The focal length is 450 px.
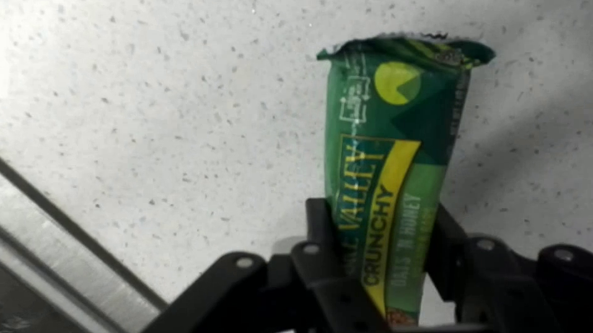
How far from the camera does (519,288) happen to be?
9.9cm

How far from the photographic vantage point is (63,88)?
0.20m

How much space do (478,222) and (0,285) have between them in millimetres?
383

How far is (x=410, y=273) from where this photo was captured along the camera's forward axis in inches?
5.96

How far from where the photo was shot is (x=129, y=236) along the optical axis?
0.23 m

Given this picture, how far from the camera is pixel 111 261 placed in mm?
236

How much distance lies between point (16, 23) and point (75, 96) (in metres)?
0.04

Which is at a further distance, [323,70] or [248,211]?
[248,211]

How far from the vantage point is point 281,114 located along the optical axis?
21.4 cm

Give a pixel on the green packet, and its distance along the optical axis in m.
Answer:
(385, 116), 0.132 m

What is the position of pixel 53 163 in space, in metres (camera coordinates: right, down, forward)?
(-0.117, -0.002, 0.216)

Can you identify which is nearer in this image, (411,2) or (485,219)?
(411,2)

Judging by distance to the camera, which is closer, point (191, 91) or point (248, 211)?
point (191, 91)

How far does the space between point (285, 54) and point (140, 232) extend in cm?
11.6

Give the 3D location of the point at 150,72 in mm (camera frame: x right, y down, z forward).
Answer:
(-66, -43, 204)

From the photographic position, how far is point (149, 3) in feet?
0.64

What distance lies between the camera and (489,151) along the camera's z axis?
0.743 ft

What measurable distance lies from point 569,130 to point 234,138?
16.4cm
